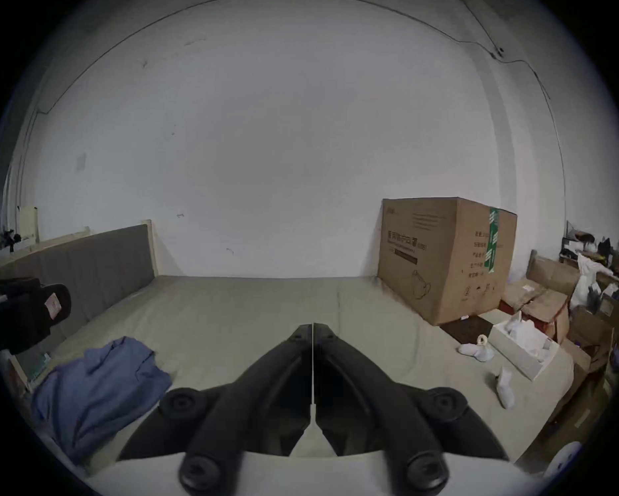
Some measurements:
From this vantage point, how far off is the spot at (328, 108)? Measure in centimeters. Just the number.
91.1

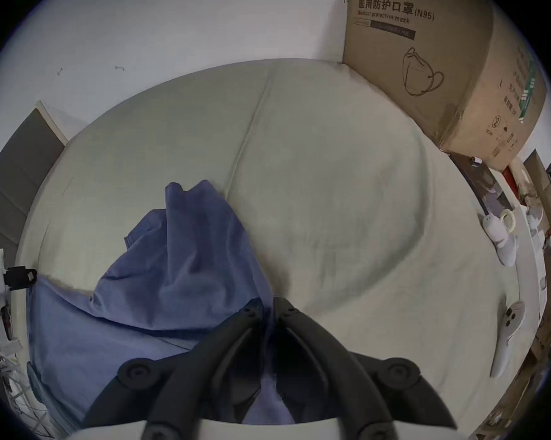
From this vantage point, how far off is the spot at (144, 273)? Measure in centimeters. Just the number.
14.1

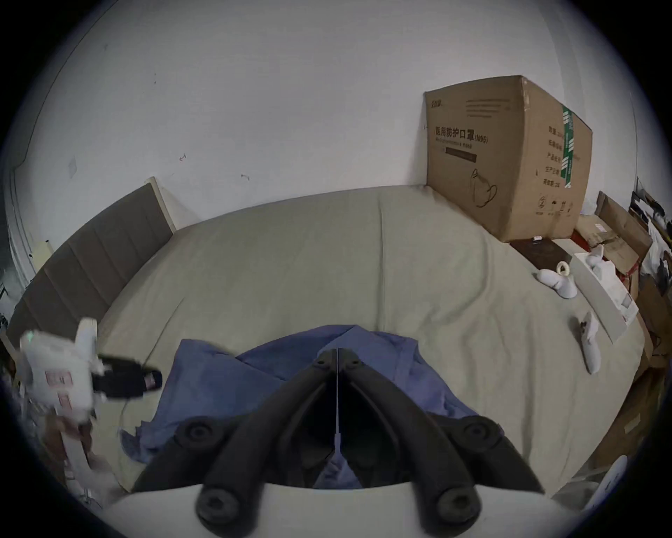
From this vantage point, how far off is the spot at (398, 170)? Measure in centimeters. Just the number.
87.8

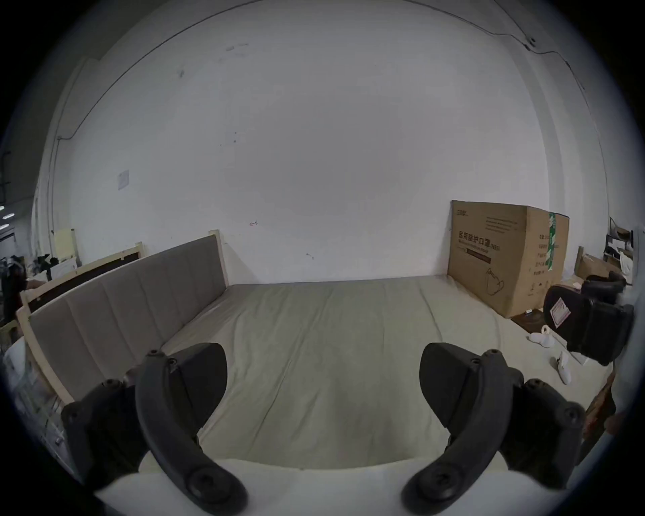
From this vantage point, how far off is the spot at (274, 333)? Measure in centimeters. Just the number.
68.1

